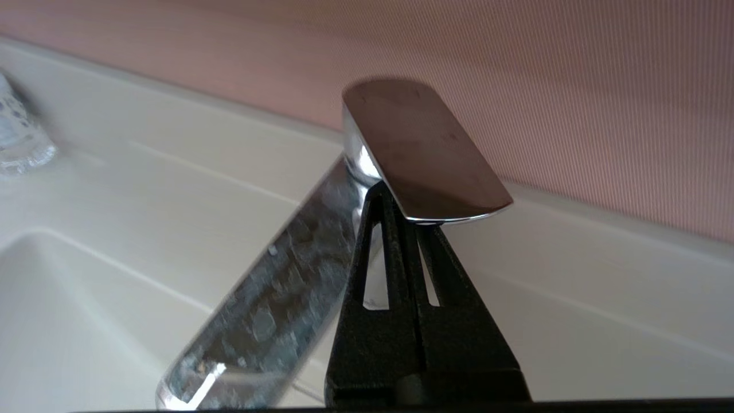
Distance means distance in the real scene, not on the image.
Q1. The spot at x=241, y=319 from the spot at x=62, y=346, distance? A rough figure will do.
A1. 0.32 metres.

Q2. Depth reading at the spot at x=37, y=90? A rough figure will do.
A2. 0.34 metres.

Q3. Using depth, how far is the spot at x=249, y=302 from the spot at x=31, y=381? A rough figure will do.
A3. 0.33 metres.

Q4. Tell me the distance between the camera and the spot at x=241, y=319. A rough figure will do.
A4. 0.12 metres.

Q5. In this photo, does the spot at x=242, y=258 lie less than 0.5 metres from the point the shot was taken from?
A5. Yep.

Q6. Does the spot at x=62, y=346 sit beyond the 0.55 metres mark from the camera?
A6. Nope.

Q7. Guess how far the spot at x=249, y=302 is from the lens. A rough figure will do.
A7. 0.12 metres.

